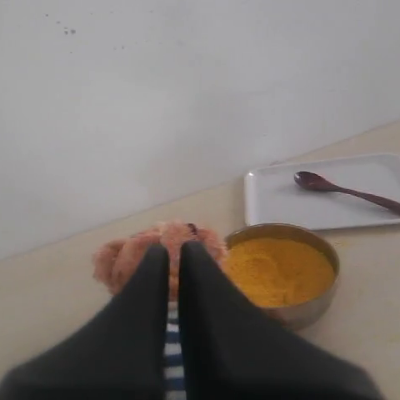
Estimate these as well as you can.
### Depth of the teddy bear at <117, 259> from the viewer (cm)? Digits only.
41.0

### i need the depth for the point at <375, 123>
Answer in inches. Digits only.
33.4

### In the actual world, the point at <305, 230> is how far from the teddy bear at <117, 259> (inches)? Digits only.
9.3

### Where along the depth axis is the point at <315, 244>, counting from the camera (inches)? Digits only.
19.9

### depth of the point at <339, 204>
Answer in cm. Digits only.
65.5

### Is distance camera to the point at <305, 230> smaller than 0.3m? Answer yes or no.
No

